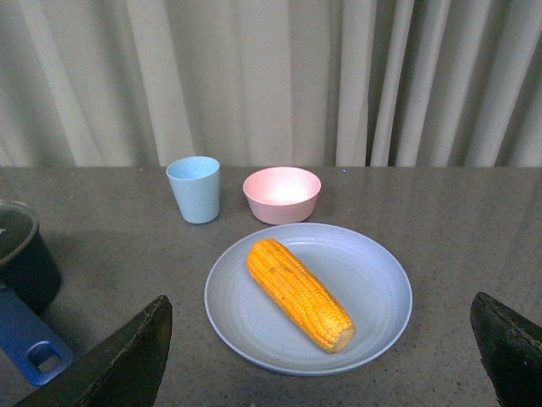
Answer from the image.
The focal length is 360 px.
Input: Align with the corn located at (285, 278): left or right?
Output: left
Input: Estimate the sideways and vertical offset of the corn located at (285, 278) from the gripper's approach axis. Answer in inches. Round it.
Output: 1 inch to the left, 7 inches down
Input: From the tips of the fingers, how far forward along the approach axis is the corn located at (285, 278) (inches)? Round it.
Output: 9 inches
